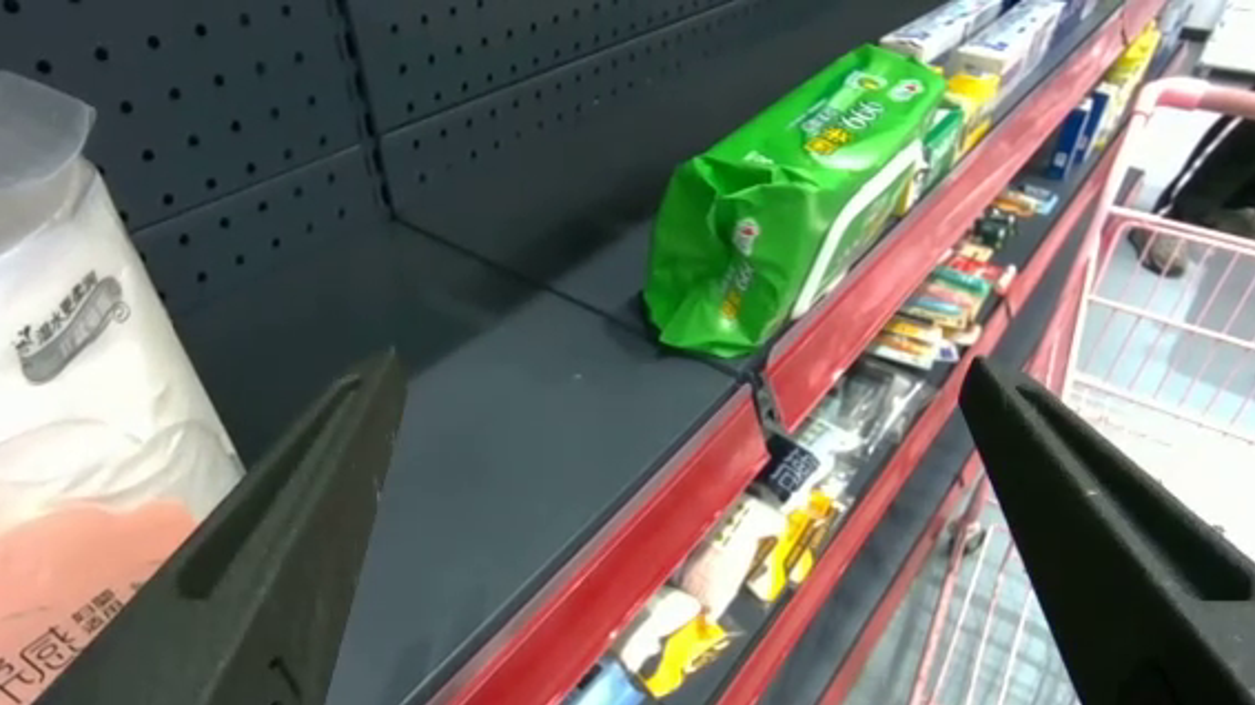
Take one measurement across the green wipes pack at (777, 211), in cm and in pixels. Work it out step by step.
Physical size ≈ 20.0 cm
Endpoints: (649, 309), (944, 85)
Size in the image = sqrt((944 - 649)^2 + (309 - 85)^2) = 370 px
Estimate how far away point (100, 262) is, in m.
0.210
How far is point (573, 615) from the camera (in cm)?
29.8
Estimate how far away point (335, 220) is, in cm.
49.0
